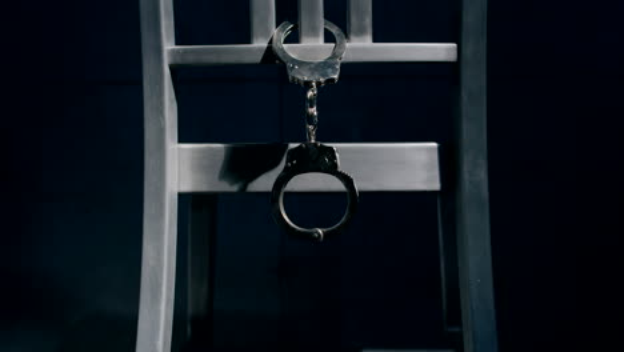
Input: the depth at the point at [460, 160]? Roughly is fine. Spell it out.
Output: seventy-three centimetres
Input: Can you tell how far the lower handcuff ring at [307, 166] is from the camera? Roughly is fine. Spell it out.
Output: seventy-one centimetres
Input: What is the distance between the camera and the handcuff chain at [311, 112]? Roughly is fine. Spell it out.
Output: seventy-two centimetres
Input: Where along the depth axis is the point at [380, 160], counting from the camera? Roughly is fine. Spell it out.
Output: seventy-three centimetres
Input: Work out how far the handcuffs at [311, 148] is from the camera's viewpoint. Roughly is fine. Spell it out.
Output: seventy-one centimetres
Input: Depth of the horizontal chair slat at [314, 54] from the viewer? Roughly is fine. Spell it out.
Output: seventy-three centimetres
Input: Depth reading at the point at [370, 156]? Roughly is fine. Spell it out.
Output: seventy-three centimetres
